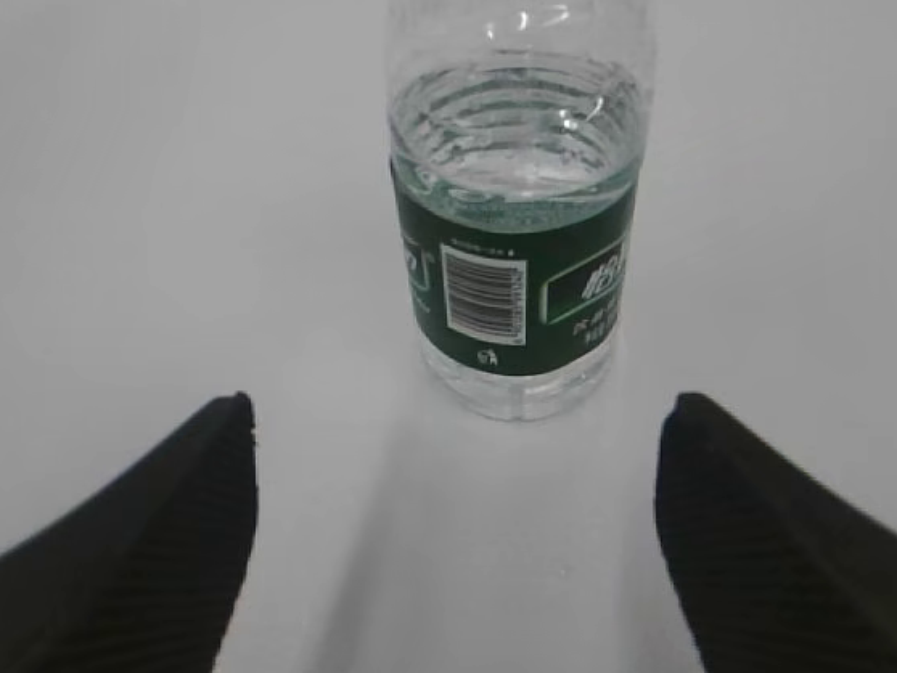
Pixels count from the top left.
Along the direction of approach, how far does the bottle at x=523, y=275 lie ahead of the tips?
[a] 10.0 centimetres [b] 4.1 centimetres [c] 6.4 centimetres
c
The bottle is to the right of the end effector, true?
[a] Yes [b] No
a
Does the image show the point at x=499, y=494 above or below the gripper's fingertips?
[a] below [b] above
a
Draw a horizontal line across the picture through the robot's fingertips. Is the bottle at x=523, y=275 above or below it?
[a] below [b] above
b
